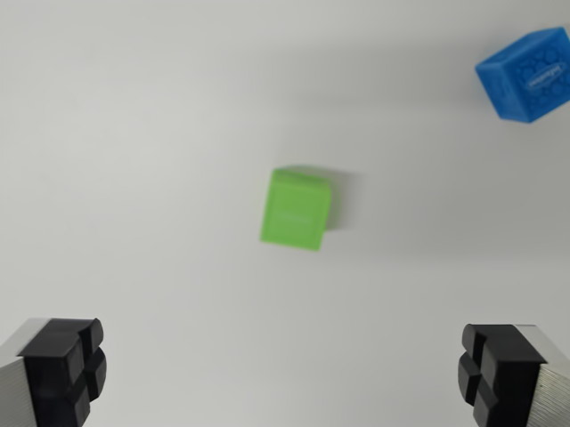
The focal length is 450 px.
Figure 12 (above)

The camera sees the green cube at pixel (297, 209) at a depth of 381 mm.
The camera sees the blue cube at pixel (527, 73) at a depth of 348 mm.
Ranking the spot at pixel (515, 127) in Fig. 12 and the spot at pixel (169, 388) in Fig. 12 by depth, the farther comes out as the spot at pixel (169, 388) in Fig. 12.
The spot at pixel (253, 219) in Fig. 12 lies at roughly 439 mm from the camera.
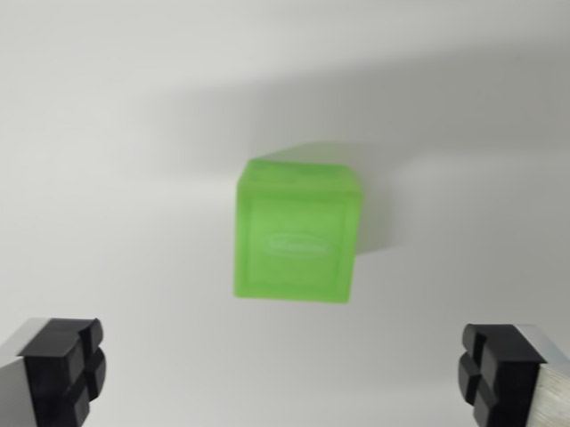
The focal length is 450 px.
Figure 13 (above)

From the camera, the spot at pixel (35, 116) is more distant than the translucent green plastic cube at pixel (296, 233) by 39 mm.
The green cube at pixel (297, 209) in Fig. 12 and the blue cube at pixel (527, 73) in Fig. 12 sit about 207 mm from each other.
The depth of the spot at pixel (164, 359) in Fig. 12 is 484 mm.
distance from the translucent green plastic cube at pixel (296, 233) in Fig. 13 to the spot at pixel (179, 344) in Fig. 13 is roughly 124 mm
